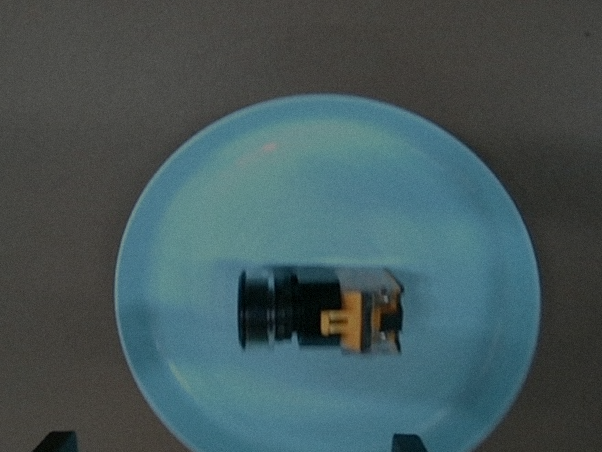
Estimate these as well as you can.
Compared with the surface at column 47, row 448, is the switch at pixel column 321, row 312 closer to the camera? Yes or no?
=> No.
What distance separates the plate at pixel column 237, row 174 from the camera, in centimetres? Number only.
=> 23.7
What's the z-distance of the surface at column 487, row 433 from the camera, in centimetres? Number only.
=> 23.5
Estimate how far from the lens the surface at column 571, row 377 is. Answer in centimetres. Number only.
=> 24.8
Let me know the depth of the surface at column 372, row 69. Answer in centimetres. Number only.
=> 23.2
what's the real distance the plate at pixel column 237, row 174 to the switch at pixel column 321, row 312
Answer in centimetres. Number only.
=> 7.3
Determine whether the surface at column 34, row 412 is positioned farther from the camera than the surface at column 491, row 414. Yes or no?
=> Yes.
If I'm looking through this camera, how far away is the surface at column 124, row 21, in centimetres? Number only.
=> 23.5
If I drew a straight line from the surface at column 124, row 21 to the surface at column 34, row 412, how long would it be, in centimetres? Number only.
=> 20.7
